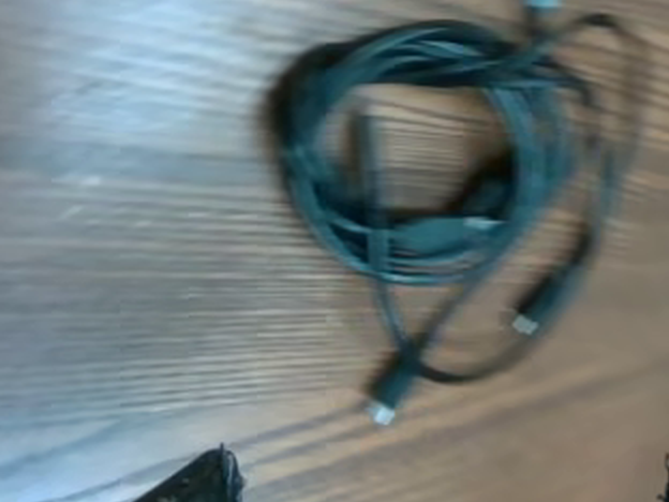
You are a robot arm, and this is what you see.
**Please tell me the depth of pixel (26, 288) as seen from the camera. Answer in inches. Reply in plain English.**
The depth is 9.1 inches.

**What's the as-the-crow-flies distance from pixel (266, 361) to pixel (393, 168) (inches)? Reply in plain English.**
It's about 3.4 inches.

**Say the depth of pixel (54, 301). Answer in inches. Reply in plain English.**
9.3 inches, roughly.

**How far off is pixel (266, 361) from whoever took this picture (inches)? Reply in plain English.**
Roughly 10.5 inches from the viewpoint.

